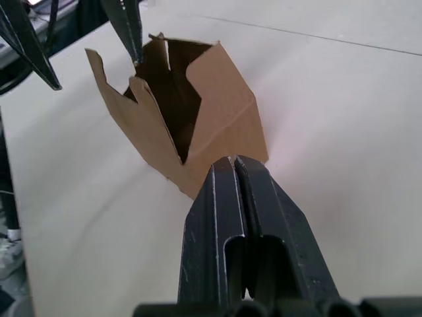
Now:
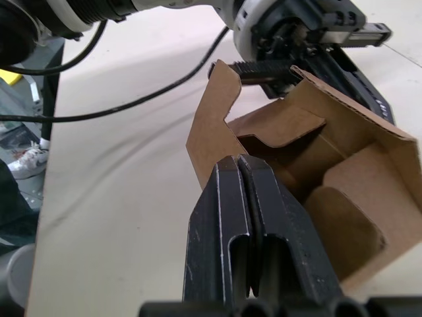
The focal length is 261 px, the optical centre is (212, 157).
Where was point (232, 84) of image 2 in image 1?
moved
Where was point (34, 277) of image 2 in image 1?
[36, 283]
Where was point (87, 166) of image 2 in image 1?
[55, 191]
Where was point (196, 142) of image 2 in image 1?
[121, 113]
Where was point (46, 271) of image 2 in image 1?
[45, 275]
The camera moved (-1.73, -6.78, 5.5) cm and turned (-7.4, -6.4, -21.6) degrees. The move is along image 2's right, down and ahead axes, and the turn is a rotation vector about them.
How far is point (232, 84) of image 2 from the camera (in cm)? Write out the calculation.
Match in image 1: it moved, so can't triangulate
Estimated depth ~ 11.8 cm
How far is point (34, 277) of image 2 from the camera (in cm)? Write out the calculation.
Match in image 1: (36, 283)
Lens distortion: small
Corrected for the turn = (36, 283) rotated by (7.4, 6.4, 21.6) degrees = (56, 178)
Parallax in y = 178 - 277 = -99 px
Pixels from centre = 178 - 157 = 21 px
Depth = (focal length * move down - pixels from centre * move ahead) / parallax = (261 * (-6.78) - 21 * 5.5) / (-99) = (-1769.58 - 115.5) / (-99) = -1885.08 / (-99) = 19.0 cm
